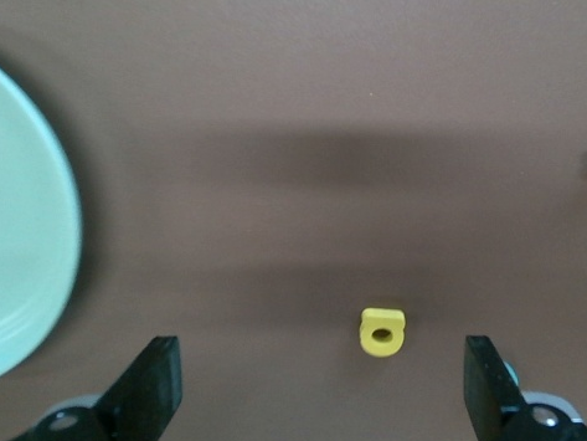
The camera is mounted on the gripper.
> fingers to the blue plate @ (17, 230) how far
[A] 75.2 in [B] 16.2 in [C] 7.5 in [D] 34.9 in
[C]
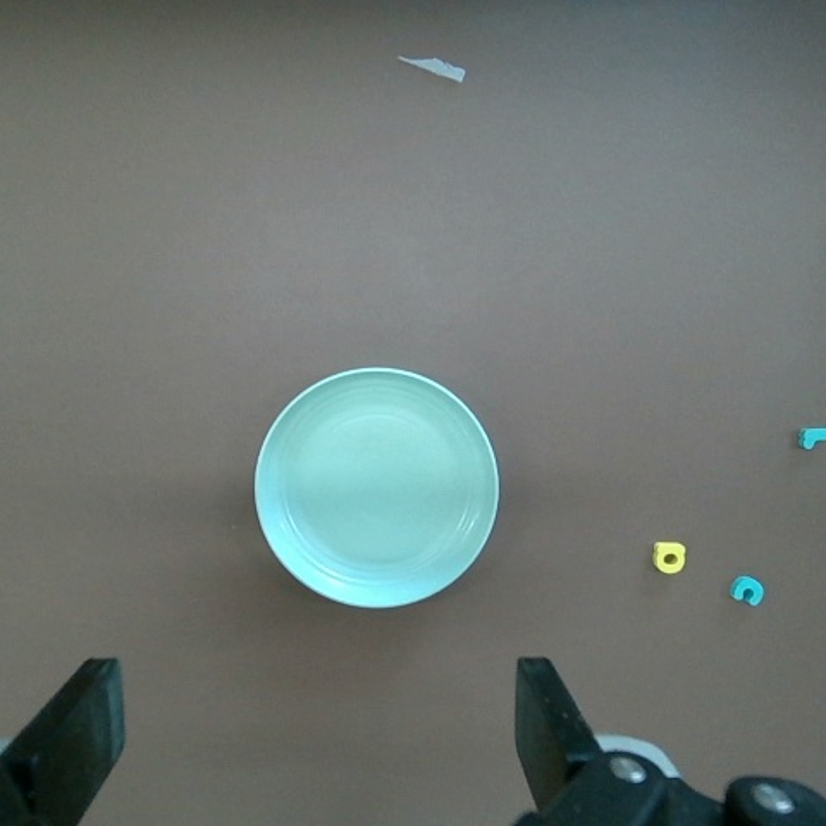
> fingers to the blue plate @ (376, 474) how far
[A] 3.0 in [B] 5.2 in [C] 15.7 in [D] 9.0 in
[C]
